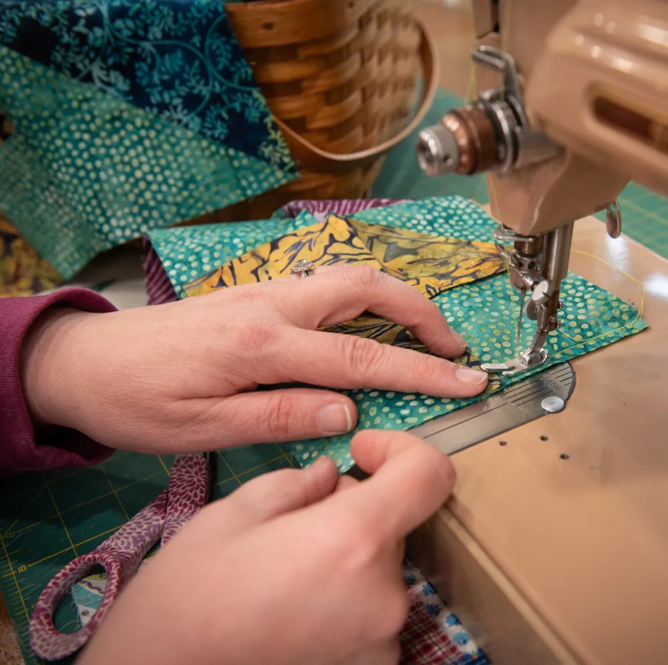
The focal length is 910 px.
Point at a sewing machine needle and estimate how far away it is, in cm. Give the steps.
Pixel: (520, 321)
Edge pixels: (518, 353), (522, 290)
Size in pixels = sqrt((522 - 518)^2 + (353 - 290)^2) = 63 px
Real size ≈ 2.5 cm
Distance from the camera = focal length * real size / size in pixels = 910 * 2.5 / 63 = 36.1 cm
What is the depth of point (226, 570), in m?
0.279
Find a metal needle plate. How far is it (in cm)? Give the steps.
Pixel: (498, 411)
Edge pixels: (429, 442), (574, 376)
Size in pixels = sqrt((574 - 429)^2 + (442 - 376)^2) = 159 px
Real size ≈ 6.1 cm
Distance from the camera = focal length * real size / size in pixels = 910 * 6.1 / 159 = 34.9 cm
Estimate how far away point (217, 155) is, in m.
0.492
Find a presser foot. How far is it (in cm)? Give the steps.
Pixel: (516, 364)
Edge pixels: (483, 371), (548, 356)
Size in pixels = sqrt((548 - 483)^2 + (371 - 356)^2) = 67 px
Real size ≈ 2.7 cm
Distance from the camera = focal length * real size / size in pixels = 910 * 2.7 / 67 = 36.7 cm
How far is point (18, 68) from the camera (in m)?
0.460
